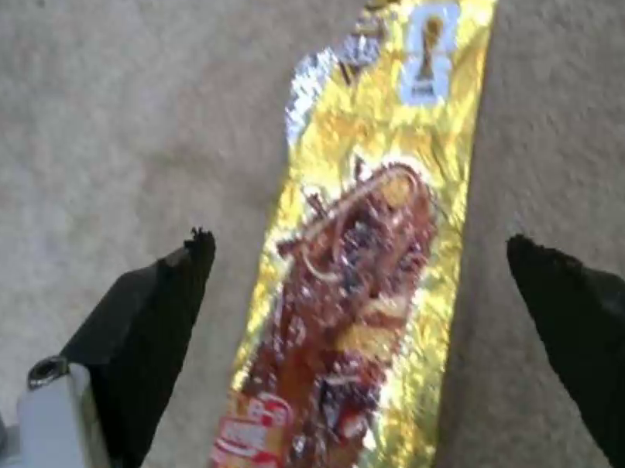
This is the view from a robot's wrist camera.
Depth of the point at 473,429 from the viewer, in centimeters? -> 12 cm.
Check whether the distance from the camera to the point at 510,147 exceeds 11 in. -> No.
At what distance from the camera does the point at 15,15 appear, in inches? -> 8 in.
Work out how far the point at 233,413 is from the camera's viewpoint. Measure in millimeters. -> 131 mm.
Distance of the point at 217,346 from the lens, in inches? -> 6 in.
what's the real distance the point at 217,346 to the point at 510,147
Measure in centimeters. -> 13 cm.
